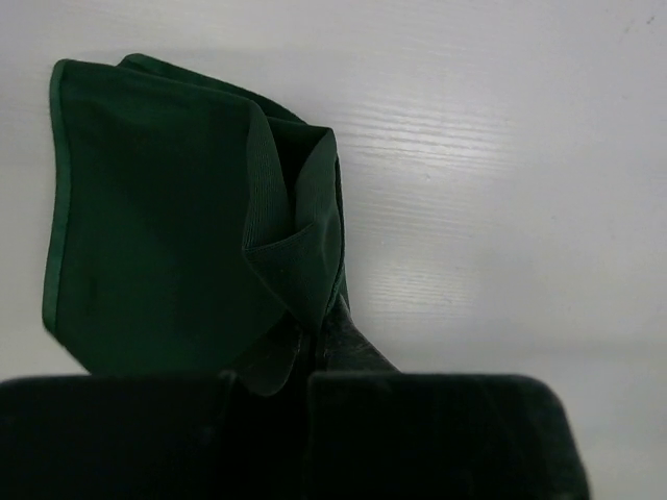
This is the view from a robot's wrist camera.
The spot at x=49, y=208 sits 23.8cm from the camera.
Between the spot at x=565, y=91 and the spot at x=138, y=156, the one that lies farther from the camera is the spot at x=565, y=91.
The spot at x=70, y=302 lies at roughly 25.2cm from the camera.
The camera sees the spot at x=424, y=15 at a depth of 24.7cm.
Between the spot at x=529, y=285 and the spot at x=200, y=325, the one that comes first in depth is the spot at x=200, y=325.
